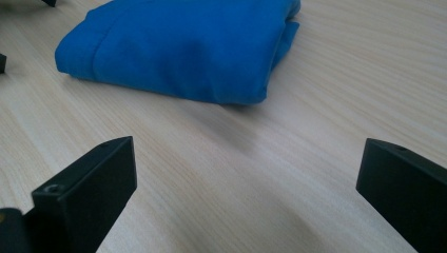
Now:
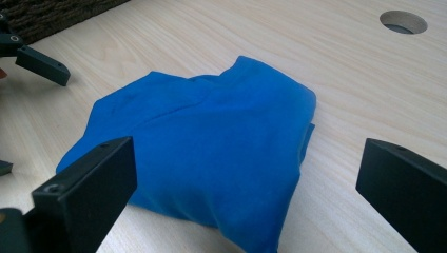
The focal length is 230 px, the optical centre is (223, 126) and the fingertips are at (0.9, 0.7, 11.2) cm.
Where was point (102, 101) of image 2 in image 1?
[94, 10]
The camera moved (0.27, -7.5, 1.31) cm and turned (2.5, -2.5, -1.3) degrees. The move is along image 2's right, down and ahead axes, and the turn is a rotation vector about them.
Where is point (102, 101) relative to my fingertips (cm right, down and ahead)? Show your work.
In image 1: (94, 10)
Lens distortion: small
Without the rotation = (94, 10) rotated by (-2.5, 2.5, 1.3) degrees = (112, 22)
Parallax in y = 22 - 101 = -79 px
Pixels from centre = 22 - 126 = -104 px
Depth = (focal length * move down - pixels from centre * move ahead) / parallax = (230 * (-7.5) - (-104) * 1.31) / (-79) = (-1725 - (-136.24)) / (-79) = -1588.76 / (-79) = 20.1 cm
Right of the camera = (x - centre x) * depth / focal length = (102 - 223) * 20.1 / 230 = -10.6 cm
Down from the camera = (y - centre y) * depth / focal length = (101 - 126) * 20.1 / 230 = -2.2 cm
From the fingertips = (right, down, depth) - fingertips = (-10.6, -2.2, 20.1) - (0.9, 0.7, 11.2) = (-11.5, -2.9, 8.9) cm
Would closing now pinch that exact spot? no
